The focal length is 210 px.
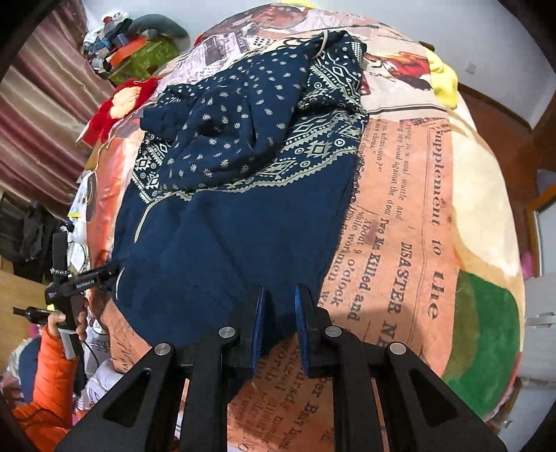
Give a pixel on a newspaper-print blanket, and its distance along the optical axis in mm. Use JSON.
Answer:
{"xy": [400, 226], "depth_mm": 164}

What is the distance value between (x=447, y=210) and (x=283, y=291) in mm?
184

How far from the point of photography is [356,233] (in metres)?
0.160

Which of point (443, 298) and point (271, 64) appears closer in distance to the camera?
point (443, 298)

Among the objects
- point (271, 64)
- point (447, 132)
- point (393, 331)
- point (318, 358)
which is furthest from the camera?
point (271, 64)

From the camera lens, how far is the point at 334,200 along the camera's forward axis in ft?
0.595

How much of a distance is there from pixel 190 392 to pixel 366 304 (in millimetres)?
111

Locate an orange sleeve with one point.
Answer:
[51,371]

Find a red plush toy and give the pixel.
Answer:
(115,104)

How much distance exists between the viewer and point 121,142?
35.6cm

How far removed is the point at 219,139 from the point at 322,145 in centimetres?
13.1

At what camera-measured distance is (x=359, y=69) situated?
24.3 cm

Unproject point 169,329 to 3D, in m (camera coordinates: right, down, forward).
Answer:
(-0.088, 0.076, 0.143)

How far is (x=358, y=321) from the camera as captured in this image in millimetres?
116

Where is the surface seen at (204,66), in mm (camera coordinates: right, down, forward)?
(-221, -500, 458)

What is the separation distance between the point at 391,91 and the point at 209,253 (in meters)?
0.342

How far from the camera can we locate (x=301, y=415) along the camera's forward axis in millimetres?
95

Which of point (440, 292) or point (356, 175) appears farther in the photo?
point (356, 175)

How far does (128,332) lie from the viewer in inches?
6.46

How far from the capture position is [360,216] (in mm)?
173

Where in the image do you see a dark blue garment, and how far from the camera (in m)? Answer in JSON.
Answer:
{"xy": [236, 226], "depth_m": 0.172}
